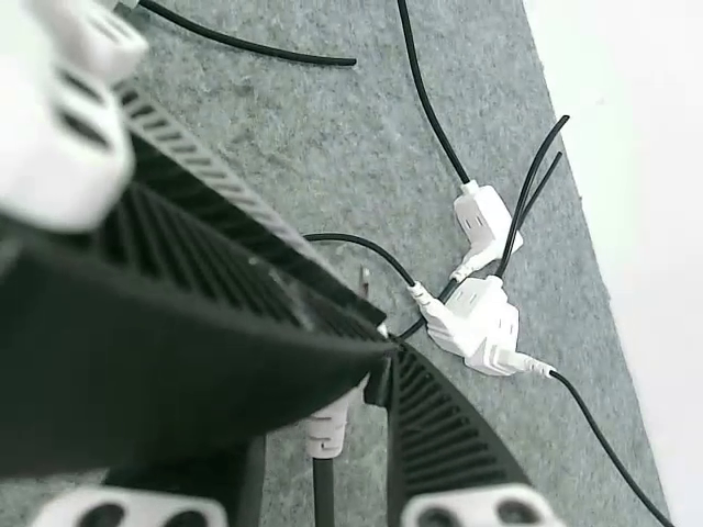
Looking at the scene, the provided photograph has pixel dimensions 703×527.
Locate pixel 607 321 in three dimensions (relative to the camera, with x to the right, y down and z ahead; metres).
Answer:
(0.237, 0.056, 0.457)

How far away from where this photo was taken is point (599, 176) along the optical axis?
46.0cm

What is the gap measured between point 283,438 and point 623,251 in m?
0.362

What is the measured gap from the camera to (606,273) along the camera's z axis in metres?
0.471

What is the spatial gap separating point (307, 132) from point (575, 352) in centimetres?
28.9

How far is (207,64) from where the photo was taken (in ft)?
0.896

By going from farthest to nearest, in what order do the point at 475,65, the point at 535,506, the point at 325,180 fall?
the point at 475,65 > the point at 325,180 > the point at 535,506

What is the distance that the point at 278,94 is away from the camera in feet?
0.969

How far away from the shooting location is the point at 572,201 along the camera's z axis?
458mm

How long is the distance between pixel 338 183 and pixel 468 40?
0.651 feet

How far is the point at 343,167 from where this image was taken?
0.314m

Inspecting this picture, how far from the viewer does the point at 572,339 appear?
1.379 ft

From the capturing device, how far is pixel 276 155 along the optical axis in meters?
0.288

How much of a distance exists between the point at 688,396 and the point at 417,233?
0.310 m

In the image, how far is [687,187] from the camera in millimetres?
421

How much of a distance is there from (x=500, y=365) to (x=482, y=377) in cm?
2.6

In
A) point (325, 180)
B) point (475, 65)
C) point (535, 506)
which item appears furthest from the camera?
point (475, 65)

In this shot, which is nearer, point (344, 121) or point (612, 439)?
point (344, 121)

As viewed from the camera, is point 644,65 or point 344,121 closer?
point 344,121

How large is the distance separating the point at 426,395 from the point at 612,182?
0.427m

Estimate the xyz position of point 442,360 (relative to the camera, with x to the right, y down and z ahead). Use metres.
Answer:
(0.062, 0.066, 0.329)

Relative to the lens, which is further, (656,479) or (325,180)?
(656,479)

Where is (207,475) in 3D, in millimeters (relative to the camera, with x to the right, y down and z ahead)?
(-24, 36, 84)
